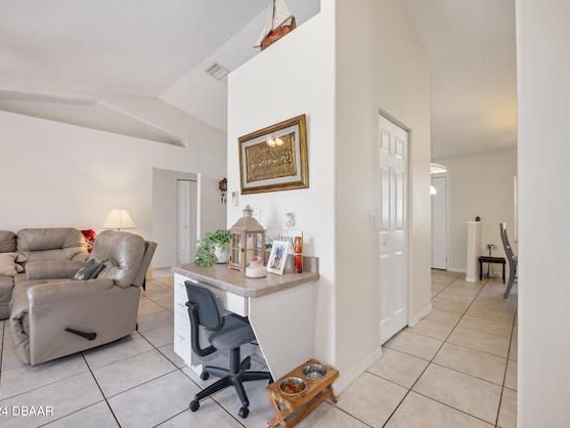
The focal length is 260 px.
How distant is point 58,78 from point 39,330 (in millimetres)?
3740

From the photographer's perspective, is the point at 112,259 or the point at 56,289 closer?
the point at 56,289

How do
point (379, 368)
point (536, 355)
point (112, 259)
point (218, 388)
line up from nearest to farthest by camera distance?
1. point (536, 355)
2. point (218, 388)
3. point (379, 368)
4. point (112, 259)

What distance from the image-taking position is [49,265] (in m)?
3.33

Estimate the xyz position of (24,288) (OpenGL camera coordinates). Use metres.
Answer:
(-2.71, -0.77, -2.84)

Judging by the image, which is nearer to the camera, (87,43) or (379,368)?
(379,368)

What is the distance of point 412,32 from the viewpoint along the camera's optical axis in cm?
287

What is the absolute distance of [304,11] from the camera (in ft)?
9.77

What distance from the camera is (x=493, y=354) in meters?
2.19

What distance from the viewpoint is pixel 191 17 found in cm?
295

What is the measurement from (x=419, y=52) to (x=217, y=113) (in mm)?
3958

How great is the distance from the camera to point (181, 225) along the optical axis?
21.7ft

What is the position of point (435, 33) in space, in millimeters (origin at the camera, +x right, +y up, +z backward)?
(1732, 2070, -2837)

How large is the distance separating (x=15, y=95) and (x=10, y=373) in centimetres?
411

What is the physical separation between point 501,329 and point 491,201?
3.66 meters

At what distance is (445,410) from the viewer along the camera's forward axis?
1568 millimetres

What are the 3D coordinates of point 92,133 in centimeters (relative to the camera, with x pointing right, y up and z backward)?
(-333, 140, -465)

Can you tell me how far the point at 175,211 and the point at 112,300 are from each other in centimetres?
428

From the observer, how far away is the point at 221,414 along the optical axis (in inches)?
62.8

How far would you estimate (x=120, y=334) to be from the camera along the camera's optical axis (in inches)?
99.9

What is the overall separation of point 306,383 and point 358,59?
7.69ft

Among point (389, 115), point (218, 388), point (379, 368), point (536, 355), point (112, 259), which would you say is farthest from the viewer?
point (112, 259)
